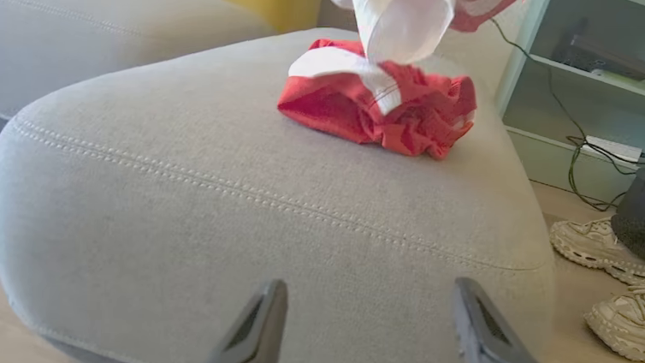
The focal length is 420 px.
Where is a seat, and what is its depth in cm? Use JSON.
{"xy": [221, 226], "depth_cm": 36.3}
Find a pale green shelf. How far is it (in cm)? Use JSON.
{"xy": [625, 46], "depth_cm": 150.7}
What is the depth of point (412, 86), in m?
0.383
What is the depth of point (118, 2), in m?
0.769
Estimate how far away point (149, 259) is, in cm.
37.5
